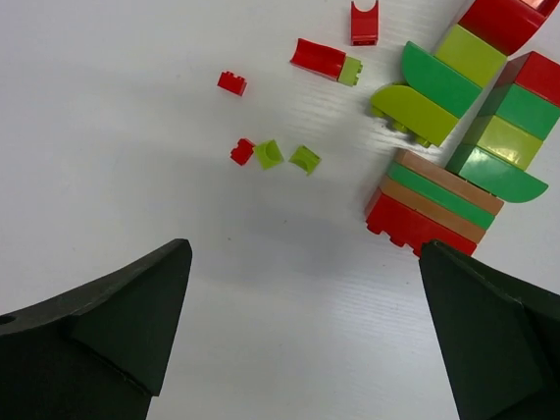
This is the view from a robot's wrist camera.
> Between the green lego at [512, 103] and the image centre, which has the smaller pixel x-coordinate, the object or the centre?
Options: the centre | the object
the centre
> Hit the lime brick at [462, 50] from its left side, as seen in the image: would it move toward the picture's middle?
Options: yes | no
no
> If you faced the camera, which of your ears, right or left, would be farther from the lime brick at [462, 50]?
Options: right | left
right
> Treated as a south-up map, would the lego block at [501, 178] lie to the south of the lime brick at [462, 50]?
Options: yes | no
no
